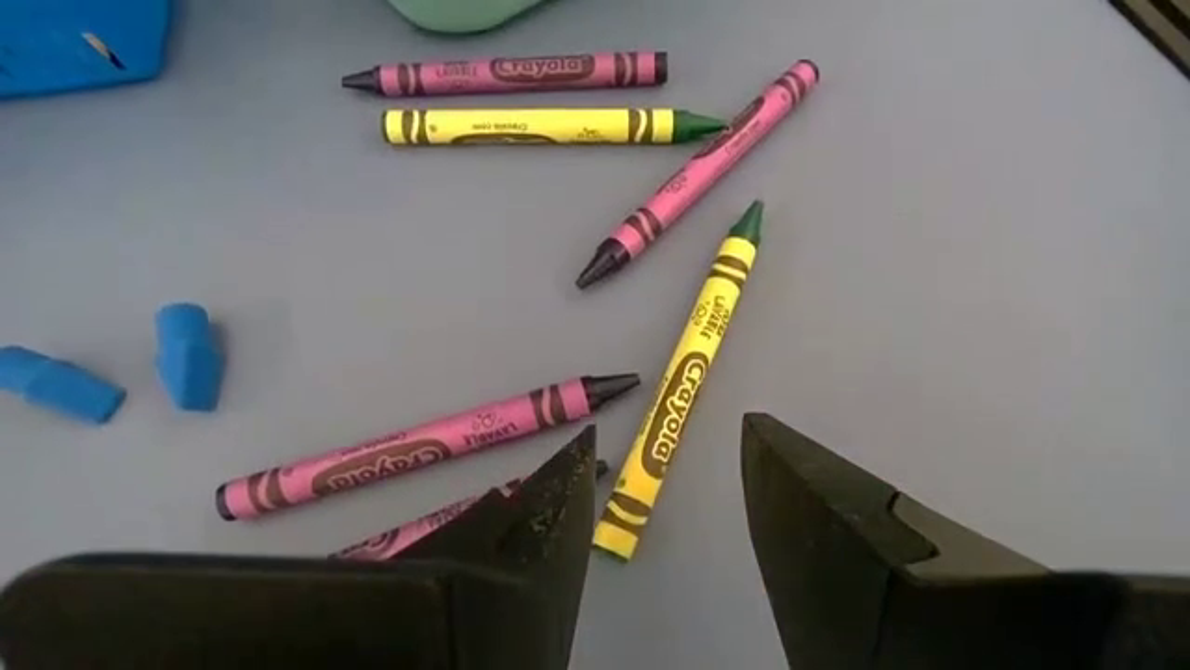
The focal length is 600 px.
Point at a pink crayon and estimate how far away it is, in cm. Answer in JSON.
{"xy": [419, 447], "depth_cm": 12.6}
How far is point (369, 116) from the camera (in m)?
0.169
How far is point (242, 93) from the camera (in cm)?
17.3
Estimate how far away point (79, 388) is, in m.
0.132
